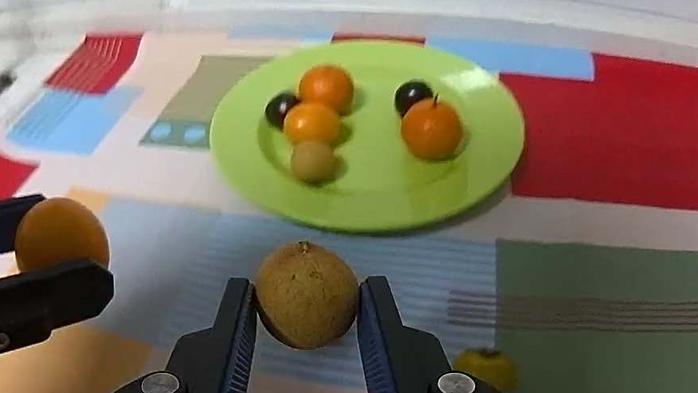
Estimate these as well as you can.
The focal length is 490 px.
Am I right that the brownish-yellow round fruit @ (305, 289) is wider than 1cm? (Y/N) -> Y
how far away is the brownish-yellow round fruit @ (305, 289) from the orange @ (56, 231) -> 7.3cm
